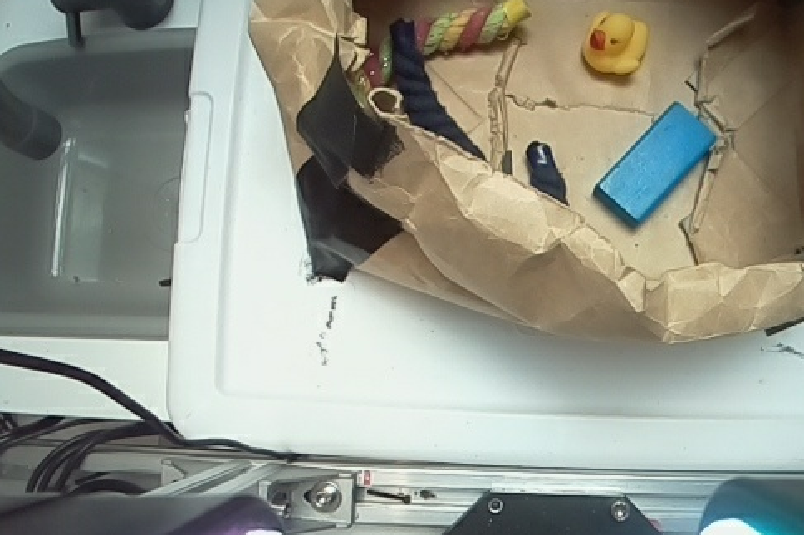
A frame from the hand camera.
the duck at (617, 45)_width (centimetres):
3.3
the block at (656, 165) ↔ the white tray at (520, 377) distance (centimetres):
12.8
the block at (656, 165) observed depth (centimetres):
27.5
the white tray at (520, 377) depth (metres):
0.279
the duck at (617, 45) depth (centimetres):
27.2
